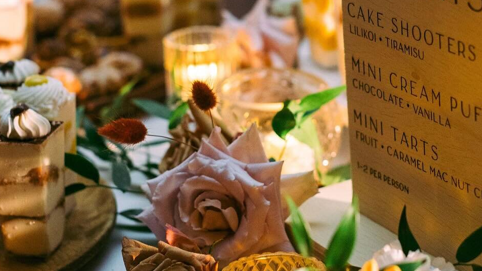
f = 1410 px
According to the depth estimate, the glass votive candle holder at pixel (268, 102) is 83.7 cm from the camera.
